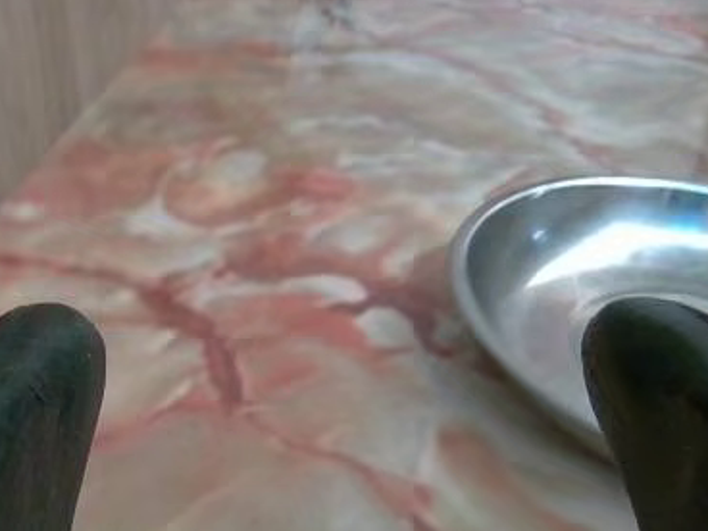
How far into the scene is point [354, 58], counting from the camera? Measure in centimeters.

64.3

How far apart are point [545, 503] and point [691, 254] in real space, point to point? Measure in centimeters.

16.0

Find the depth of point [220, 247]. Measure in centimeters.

35.4

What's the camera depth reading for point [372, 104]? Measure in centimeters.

54.0

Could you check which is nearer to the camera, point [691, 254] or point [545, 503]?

point [545, 503]

